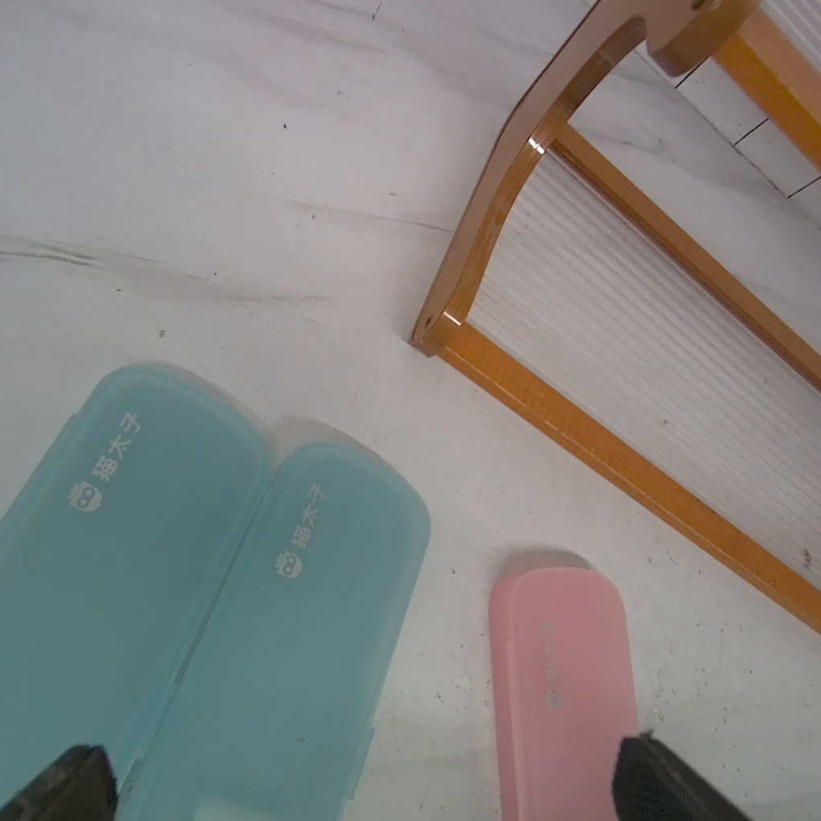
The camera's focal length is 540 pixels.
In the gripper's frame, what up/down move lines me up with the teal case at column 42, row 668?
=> 46 mm down
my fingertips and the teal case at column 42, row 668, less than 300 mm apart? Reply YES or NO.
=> YES
